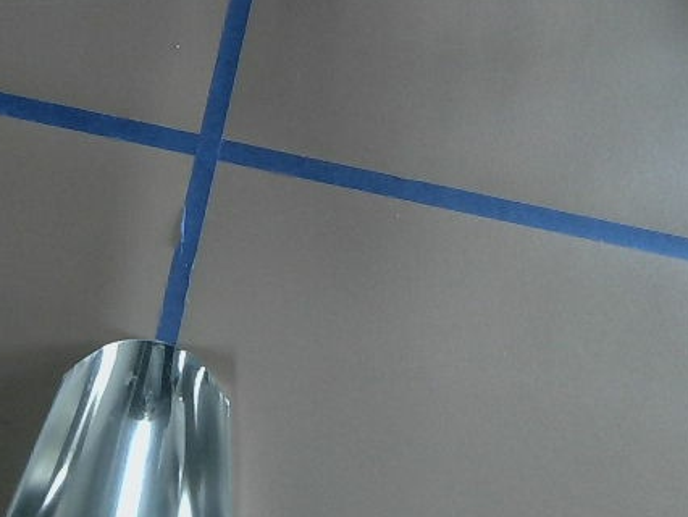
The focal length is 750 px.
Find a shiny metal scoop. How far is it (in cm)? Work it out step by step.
Position in the image: (126, 474)
Edges: (34, 449), (230, 449)
Span in the image = 230 − 34 = 196 px
True span ≈ 8.3 cm
Distance from the camera = focal length × true span / span in the image = 750 × 8.3 / 196 = 31.8 cm
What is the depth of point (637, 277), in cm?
34.5
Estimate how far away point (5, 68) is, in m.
0.331
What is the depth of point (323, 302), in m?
0.338
